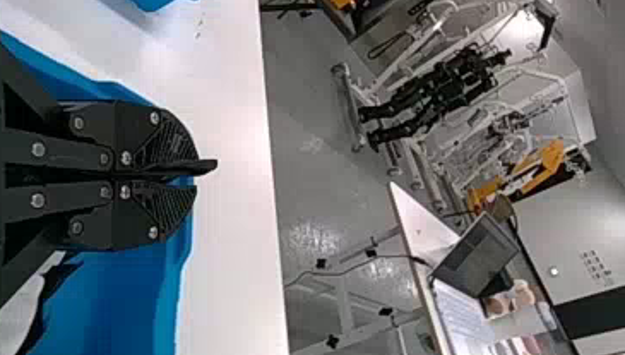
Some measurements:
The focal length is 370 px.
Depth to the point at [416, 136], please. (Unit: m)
4.47 meters
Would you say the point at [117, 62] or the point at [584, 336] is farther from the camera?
the point at [584, 336]
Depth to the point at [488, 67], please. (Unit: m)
2.95 meters
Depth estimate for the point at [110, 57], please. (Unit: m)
0.39 meters
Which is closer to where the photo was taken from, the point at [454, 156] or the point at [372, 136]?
the point at [372, 136]
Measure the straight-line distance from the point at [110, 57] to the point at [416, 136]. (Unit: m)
4.35 meters
